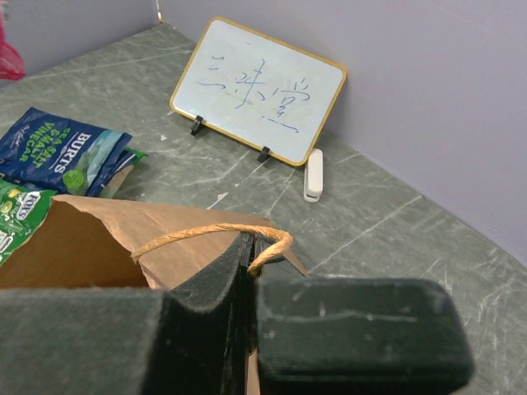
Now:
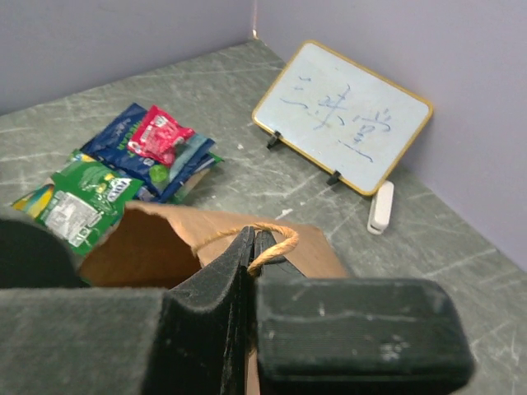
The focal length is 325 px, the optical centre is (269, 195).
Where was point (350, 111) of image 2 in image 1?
[268, 85]
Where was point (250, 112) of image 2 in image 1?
[168, 100]
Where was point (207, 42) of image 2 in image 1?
[107, 31]
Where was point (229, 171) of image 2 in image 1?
[155, 165]
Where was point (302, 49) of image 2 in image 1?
[210, 27]
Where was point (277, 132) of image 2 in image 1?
[198, 117]
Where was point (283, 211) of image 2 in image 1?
[219, 196]
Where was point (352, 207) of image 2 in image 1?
[286, 180]
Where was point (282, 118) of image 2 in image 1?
[201, 102]
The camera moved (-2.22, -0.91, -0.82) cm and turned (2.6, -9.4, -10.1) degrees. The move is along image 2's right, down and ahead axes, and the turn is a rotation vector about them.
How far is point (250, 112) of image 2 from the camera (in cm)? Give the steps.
Same point in image 1: (168, 100)
Lens distortion: small
Corrected for the turn = (168, 100) rotated by (-2.6, 9.4, 10.1) degrees = (241, 108)
Parallax in x = 241 - 250 = -9 px, too small to triangulate
Estimated depth: about 73.6 cm
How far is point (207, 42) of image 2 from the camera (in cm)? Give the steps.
Same point in image 1: (107, 31)
Lens distortion: small
Corrected for the turn = (107, 31) rotated by (-2.6, 9.4, 10.1) degrees = (198, 38)
Parallax in x = 198 - 207 = -9 px, too small to triangulate
Estimated depth: about 86.3 cm
